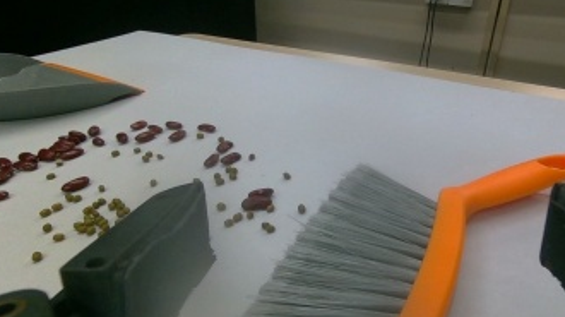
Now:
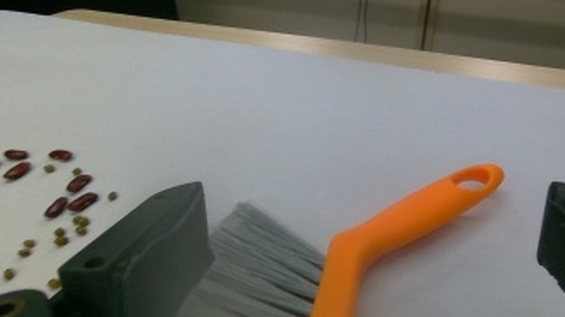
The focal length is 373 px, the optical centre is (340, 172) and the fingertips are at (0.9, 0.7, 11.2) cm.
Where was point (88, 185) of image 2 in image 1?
[231, 149]
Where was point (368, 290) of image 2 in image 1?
[469, 235]
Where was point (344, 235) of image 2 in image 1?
[451, 189]
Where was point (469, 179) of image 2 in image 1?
[554, 162]
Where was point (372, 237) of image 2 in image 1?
[474, 192]
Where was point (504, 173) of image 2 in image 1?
out of view
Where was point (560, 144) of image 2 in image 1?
out of view
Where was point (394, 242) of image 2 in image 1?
[490, 201]
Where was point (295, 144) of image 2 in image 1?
[392, 134]
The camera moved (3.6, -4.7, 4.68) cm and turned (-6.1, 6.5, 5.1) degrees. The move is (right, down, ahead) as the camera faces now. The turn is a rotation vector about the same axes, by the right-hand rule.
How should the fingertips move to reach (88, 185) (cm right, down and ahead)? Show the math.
Match in image 1: (231, 149)
Lens distortion: small
Corrected for the turn = (231, 149) rotated by (6.1, -6.5, -5.1) degrees = (178, 119)
Parallax in x = 178 - 88 = 90 px
Pixels from centre = 178 - 340 = -162 px
Depth = (focal length × move right - pixels from centre × move ahead) / parallax = (373 × 3.6 - (-162) × 4.68) / 90 = (1342.8 - (-758.16)) / 90 = 2100.96 / 90 = 23.3 cm
Right of the camera ≈ -15.9 cm
Down from the camera ≈ 0.9 cm
Offset = (right, down, depth) - fingertips = (-15.9, 0.9, 23.3) - (0.9, 0.7, 11.2) = (-16.8, 0.2, 12.1) cm
Would closing now pinch that exact spot? no
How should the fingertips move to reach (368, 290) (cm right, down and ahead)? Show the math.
Match in image 1: (469, 235)
Lens distortion: small
Corrected for the turn = (469, 235) rotated by (6.1, -6.5, -5.1) degrees = (425, 184)
Parallax in y = 184 - 290 = -106 px
Pixels from centre = 184 - 172 = 12 px
Depth = (focal length × move down - pixels from centre × move ahead) / parallax = (373 × (-4.7) - 12 × 4.68) / (-106) = (-1753.1 - 56.16) / (-106) = -1809.26 / (-106) = 17.1 cm
Right of the camera = (x - centre x) × depth / focal length = (368 - 340) × 17.1 / 373 = 1.3 cm
Down from the camera = (y - centre y) × depth / focal length = (290 - 172) × 17.1 / 373 = 5.4 cm
Offset = (right, down, depth) - fingertips = (1.3, 5.4, 17.1) - (0.9, 0.7, 11.2) = (0.4, 4.7, 5.9) cm
Would closing now pinch that exact spot? no
